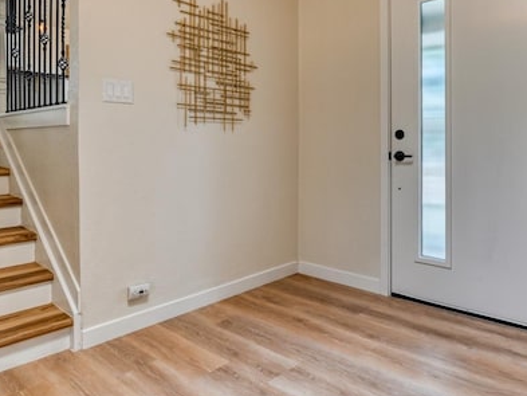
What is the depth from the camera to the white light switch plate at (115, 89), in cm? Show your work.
Edges: (102, 91), (133, 91)
Actual span across the line of sight ≈ 17.0 cm
Apparent span = 133 − 102 = 31 px
Focal length ≈ 430 px
Depth = focal length × actual span / apparent span = 430 × 17.0 / 31 = 235.8 cm
